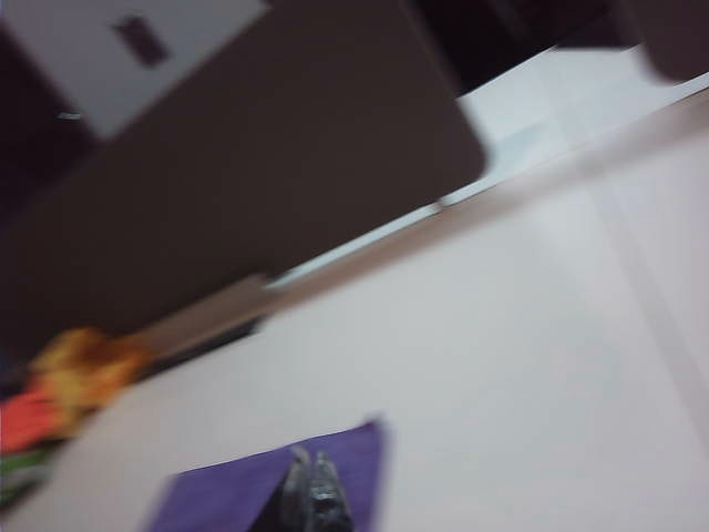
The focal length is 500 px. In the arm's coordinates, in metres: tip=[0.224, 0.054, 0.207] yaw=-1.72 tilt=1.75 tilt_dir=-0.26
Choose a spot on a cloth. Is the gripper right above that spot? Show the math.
Cloth: pixel (256, 493)
Where the gripper would land: below the image
Offset right in the image ≈ -0.218 m
Offset up in the image ≈ 0.269 m
Image right, in the arm's axes = (cos(yaw), sin(yaw)) = (cos(-1.72), sin(-1.72)) = (-0.149, -0.989)
Image up, in the arm's axes = (-sin(yaw), cos(yaw)) = (0.989, -0.149)
Move = offset right × image right + offset up × image up = -0.218 × (-0.149, -0.989) + 0.269 × (0.989, -0.149) = (0.299, 0.176) m
Target = tip + move = (0.224, 0.054) + (0.299, 0.176) = (0.523, 0.230) m
Length of the move = √(0.299² + 0.176²) = 0.347 m
Lined up (within 0.02 m)? 0.347 ≥ 0.02, so no
